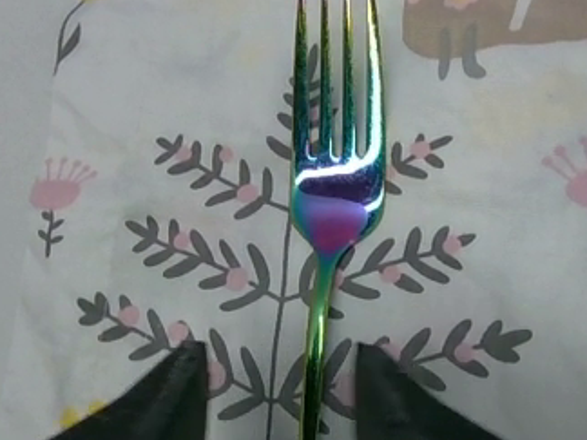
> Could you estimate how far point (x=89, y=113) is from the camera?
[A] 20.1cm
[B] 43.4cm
A
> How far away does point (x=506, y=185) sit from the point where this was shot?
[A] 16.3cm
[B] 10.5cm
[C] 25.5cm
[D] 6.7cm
A
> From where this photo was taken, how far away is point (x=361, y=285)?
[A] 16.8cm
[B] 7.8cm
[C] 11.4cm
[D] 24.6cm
A
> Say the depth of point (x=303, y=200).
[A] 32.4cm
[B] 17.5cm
B
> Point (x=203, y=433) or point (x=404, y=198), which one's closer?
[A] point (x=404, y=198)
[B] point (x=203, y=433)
B
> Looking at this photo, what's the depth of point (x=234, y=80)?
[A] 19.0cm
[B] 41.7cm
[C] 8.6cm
A
